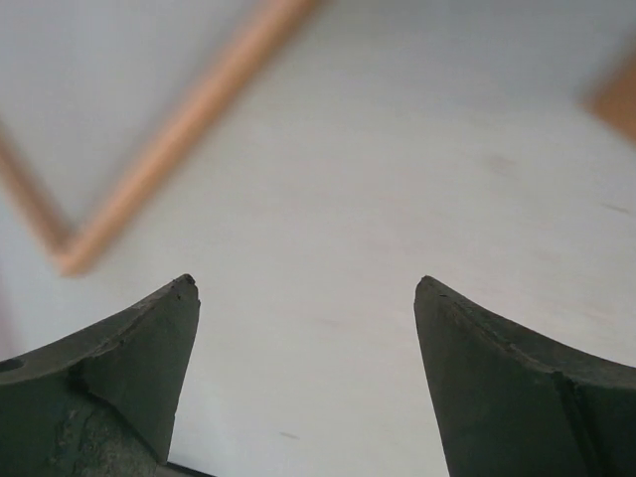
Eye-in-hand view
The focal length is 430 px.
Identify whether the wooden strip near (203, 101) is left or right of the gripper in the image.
Left
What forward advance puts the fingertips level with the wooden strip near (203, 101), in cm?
14.3cm
